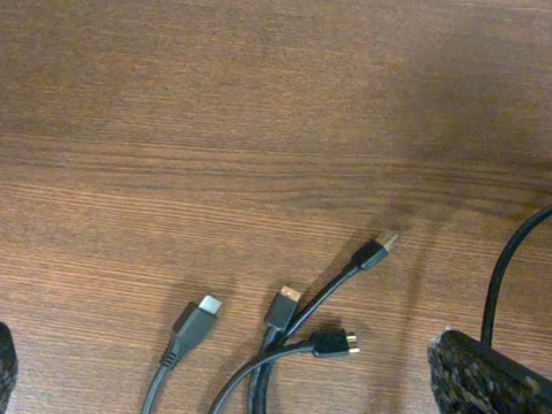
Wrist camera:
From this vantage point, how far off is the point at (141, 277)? About 10.9 inches from the camera.
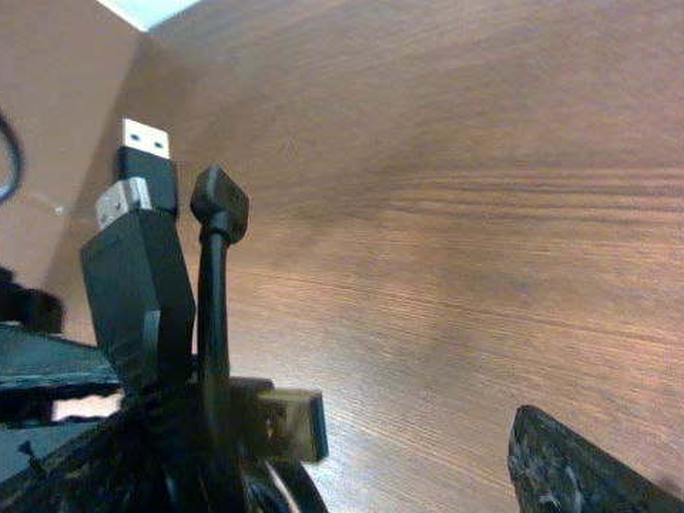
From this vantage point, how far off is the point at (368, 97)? About 18.1 inches from the camera.
